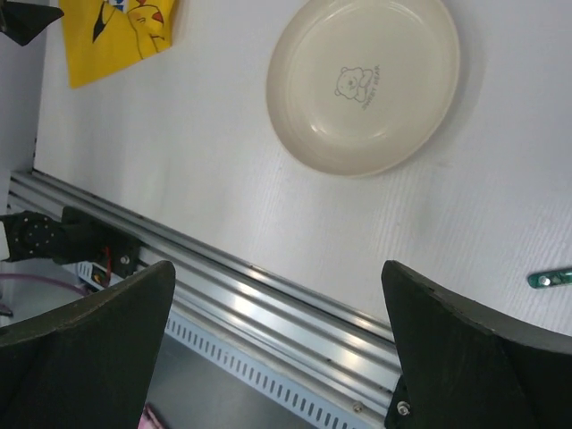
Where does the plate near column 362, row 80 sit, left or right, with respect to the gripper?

right

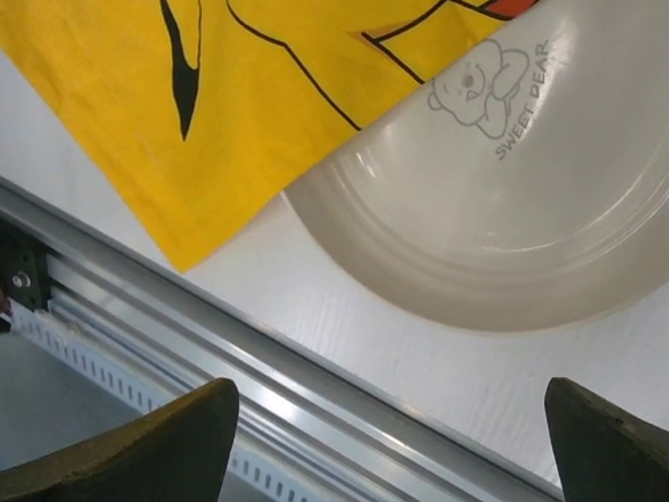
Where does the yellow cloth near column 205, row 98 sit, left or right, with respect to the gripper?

left

